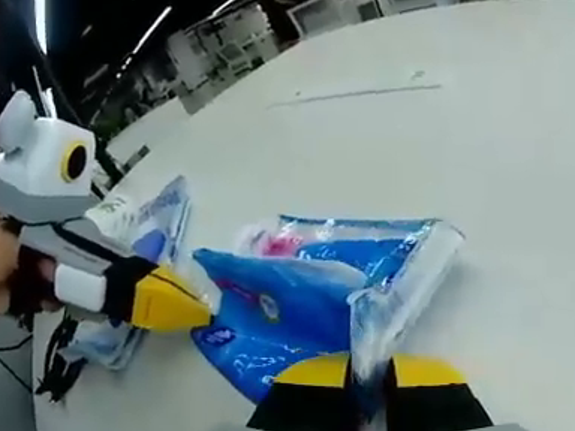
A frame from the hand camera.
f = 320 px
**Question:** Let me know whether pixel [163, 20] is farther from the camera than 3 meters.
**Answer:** Yes.

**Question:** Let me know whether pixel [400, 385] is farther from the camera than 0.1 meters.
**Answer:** No.

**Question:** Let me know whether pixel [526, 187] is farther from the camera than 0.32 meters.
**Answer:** No.

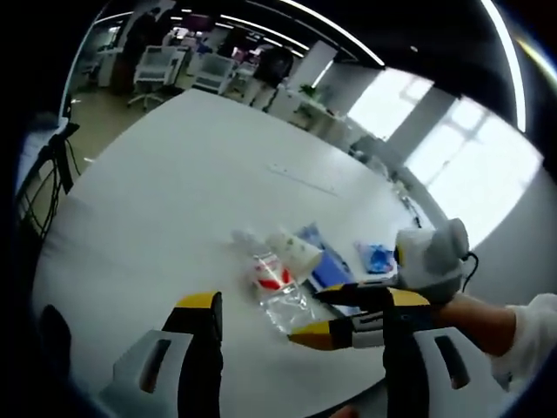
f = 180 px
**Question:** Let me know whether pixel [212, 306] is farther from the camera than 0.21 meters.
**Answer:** No.

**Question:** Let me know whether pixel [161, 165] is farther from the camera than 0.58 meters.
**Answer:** No.

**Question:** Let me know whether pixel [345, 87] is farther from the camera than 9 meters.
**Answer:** No.

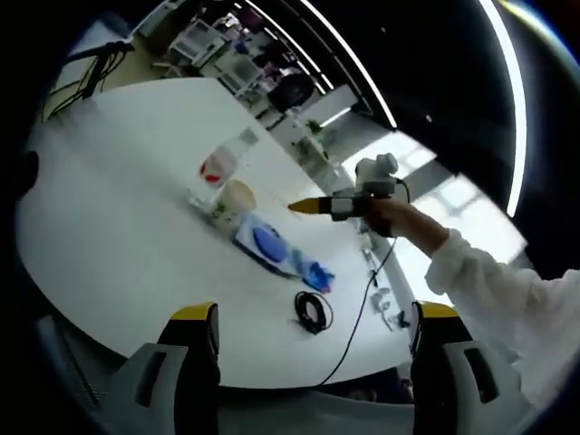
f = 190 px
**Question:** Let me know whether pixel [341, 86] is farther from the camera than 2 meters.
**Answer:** Yes.

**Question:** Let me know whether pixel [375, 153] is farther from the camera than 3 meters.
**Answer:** Yes.

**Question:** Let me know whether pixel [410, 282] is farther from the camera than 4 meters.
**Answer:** No.

